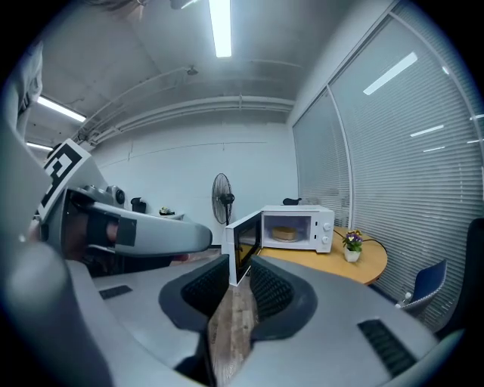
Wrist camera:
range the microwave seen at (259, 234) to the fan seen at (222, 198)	112.7 cm
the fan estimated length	84.6 cm
